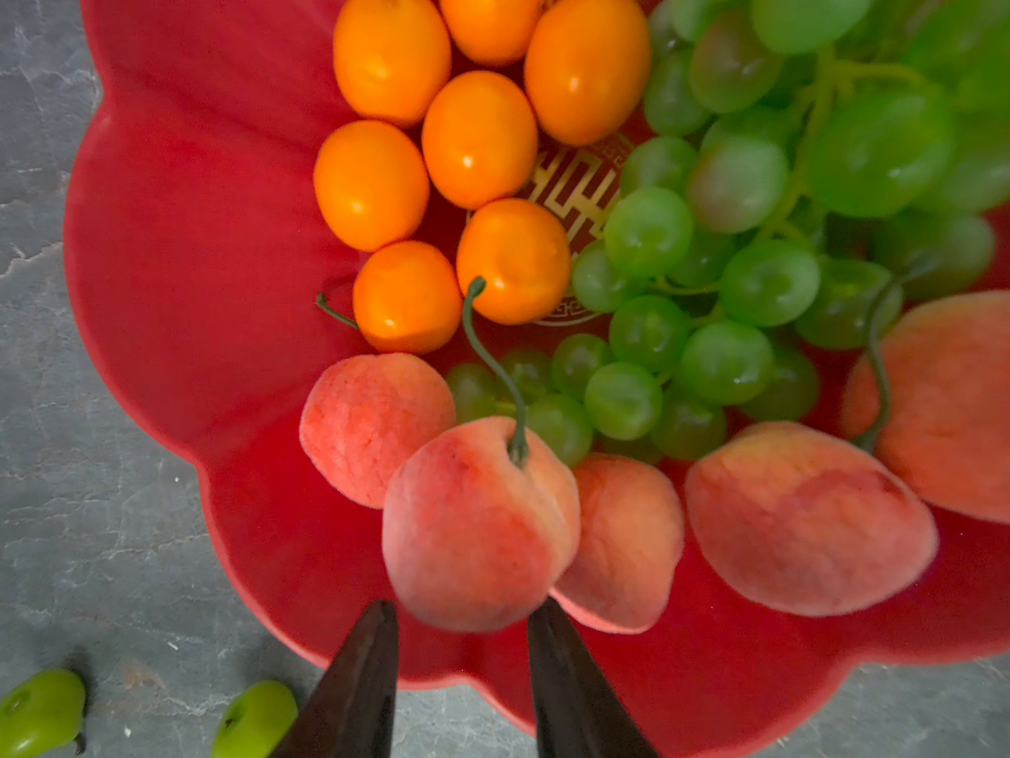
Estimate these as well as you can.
Prompt: If the oranges had been mistakenly moved to exactly where the peaches is, which way would it need to go back in the image, left or right?
Response: Left

Prompt: After the wrist spins the camera half a turn around its viewing axis, where would the oranges be relative to the peaches: left or right?
Response: Right

Prompt: Would someone who claims the grapes @ (720,275) lies left of the image centre be mistaken?
Response: Yes

Prompt: Discarding the one that sits lower in the picture, which of the peaches or the grapes @ (720,275) is kept?
Response: The grapes

